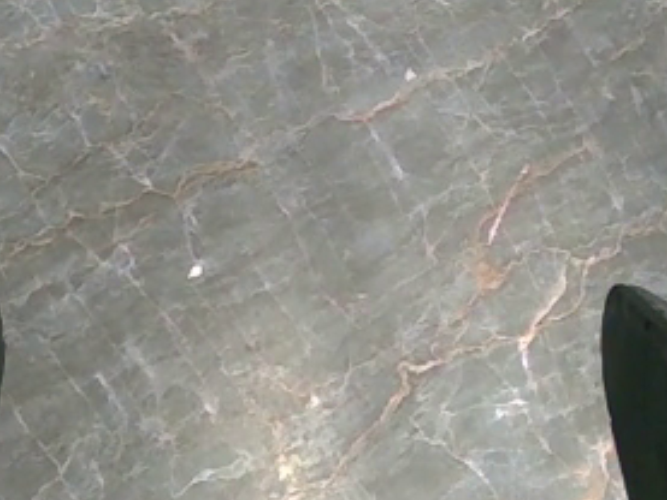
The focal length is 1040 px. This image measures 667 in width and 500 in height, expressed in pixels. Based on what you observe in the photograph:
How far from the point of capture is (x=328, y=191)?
0.357 metres

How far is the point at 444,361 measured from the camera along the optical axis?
36.7 centimetres

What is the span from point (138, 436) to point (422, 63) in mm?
164

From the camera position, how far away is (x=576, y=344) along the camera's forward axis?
387mm

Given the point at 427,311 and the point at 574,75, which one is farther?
the point at 574,75

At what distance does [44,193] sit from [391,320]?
12.4 cm

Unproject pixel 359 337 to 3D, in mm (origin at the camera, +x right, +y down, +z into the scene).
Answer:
(9, 29, 356)

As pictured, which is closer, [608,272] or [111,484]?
[111,484]

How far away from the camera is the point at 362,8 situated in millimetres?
368

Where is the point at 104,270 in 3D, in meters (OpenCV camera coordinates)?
(-0.072, 0.006, 0.327)

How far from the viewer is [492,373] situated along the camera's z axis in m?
0.373

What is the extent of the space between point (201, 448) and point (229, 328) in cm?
3.9

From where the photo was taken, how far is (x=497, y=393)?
0.373 metres

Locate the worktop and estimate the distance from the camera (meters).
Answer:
(237, 207), 0.345 meters

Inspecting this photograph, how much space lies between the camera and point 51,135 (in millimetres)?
325

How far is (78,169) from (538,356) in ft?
0.576

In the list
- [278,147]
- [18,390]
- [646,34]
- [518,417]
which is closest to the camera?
[18,390]

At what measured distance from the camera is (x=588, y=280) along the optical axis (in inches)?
15.42
